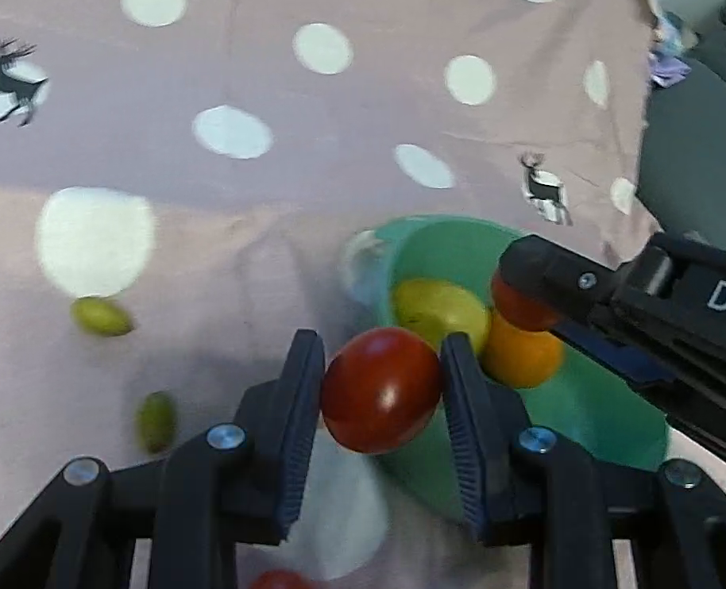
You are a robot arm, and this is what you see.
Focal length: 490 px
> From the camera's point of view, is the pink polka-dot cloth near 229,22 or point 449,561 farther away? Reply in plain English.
Of point 449,561 and the pink polka-dot cloth near 229,22, the one sitting further away is the pink polka-dot cloth near 229,22.
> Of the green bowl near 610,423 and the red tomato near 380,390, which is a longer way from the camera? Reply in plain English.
Comparing the red tomato near 380,390 and the green bowl near 610,423, the more distant object is the green bowl.
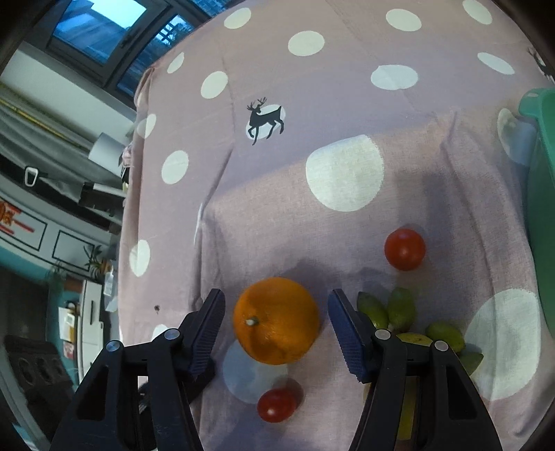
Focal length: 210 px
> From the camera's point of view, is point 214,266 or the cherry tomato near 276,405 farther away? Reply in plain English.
Of the cherry tomato near 276,405 and point 214,266, the one sitting further away is point 214,266.
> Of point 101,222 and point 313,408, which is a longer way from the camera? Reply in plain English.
Comparing point 313,408 and point 101,222, the more distant object is point 101,222.
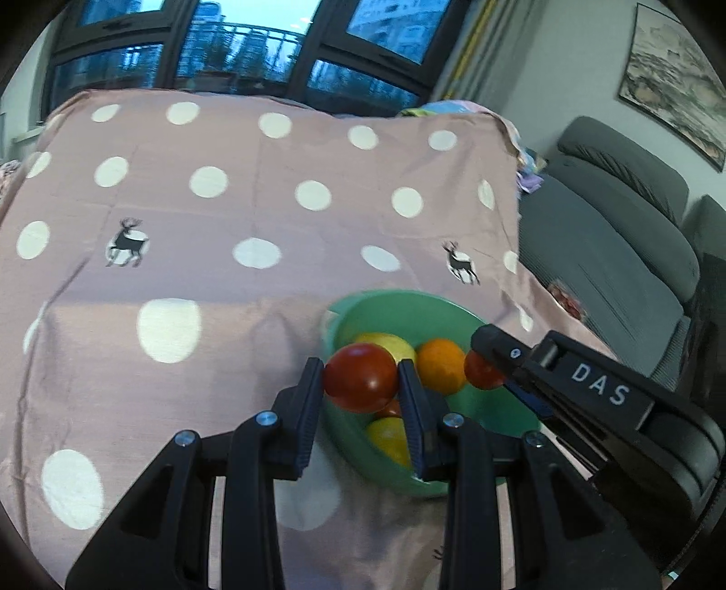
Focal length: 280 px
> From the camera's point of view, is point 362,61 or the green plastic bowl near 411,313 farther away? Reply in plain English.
Of the green plastic bowl near 411,313 and point 362,61, the one sitting further away is point 362,61.
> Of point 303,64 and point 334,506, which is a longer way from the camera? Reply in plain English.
Comparing point 334,506 and point 303,64, the more distant object is point 303,64.
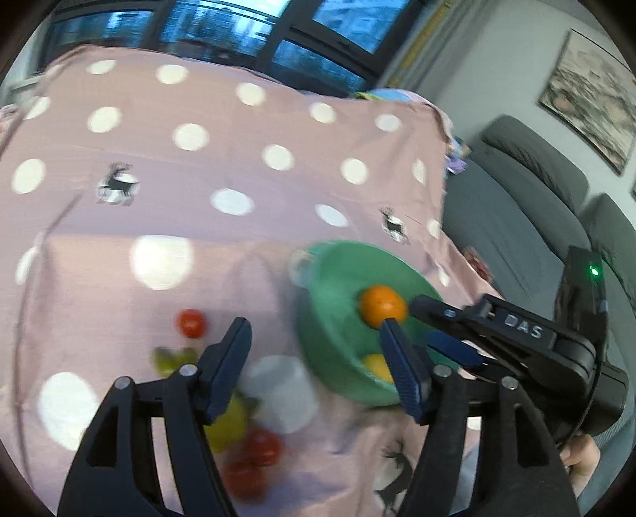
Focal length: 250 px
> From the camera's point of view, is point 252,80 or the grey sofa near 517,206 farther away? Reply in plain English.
Of the grey sofa near 517,206 and point 252,80, the one sitting further away is the grey sofa near 517,206.
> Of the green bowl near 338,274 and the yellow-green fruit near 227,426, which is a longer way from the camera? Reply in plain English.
Comparing the yellow-green fruit near 227,426 and the green bowl near 338,274, the more distant object is the green bowl.
